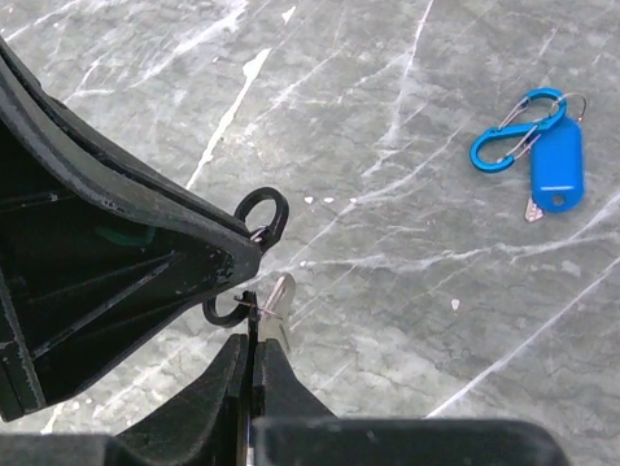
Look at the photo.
length (the blue tag located at <558, 190>):
42 mm
